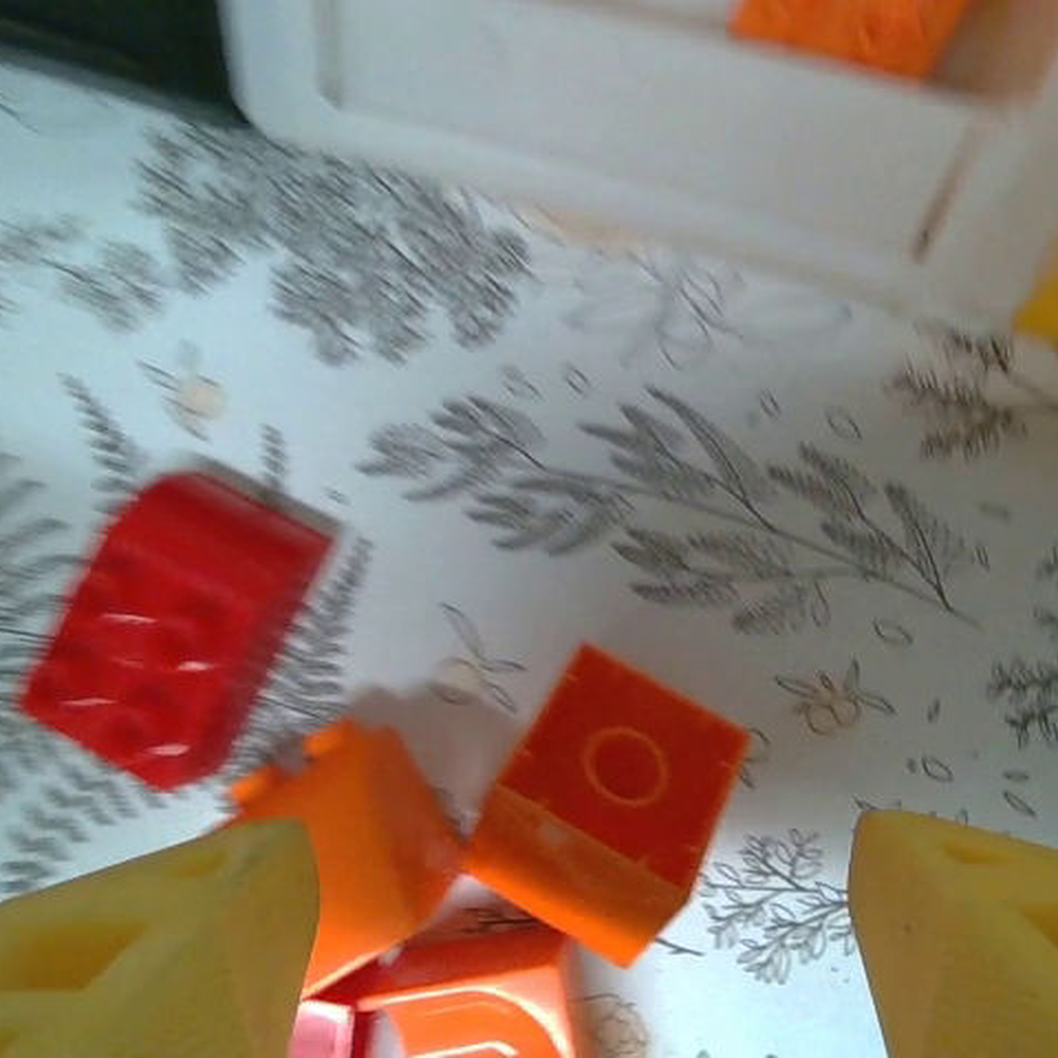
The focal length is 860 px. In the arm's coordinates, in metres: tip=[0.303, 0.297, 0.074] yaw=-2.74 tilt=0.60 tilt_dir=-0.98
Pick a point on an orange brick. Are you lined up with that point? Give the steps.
Orange brick: pixel (611, 796)
Going straight down, the gripper lands at: (606, 810)
Gap right in the image: about -0.001 m
Gap up in the image: about 0.001 m
Image right, in the arm's axes = (cos(yaw), sin(yaw)) = (cos(-2.74), sin(-2.74)) = (-0.920, -0.391)
Image up, in the arm's axes = (-sin(yaw), cos(yaw)) = (0.391, -0.920)
Move = gap right * image right + gap up * image up = -0.001 * (-0.920, -0.391) + 0.001 * (0.391, -0.920) = (0.001, -0.001) m
Target = tip + move = (0.303, 0.297) + (0.001, -0.001) = (0.304, 0.296) m
Length of the move = sqrt(0.001^2 + (-0.001)^2) = 0.001 m
Lined up (within 0.02 m)? 0.001 < 0.02, so yes
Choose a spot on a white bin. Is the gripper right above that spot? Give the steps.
White bin: pixel (611, 122)
Going straight down, the gripper lands at: (606, 810)
Gap right in the image: about 0.003 m
Gap up in the image: about 0.094 m
Image right, in the arm's axes = (cos(yaw), sin(yaw)) = (cos(-2.74), sin(-2.74)) = (-0.920, -0.391)
Image up, in the arm's axes = (-sin(yaw), cos(yaw)) = (0.391, -0.920)
Move = gap right * image right + gap up * image up = 0.003 * (-0.920, -0.391) + 0.094 * (0.391, -0.920) = (0.034, -0.088) m
Target = tip + move = (0.303, 0.297) + (0.034, -0.088) = (0.337, 0.209) m
Length of the move = sqrt(0.034^2 + (-0.088)^2) = 0.094 m
Lined up (within 0.02 m)? 0.094 >= 0.02, so no
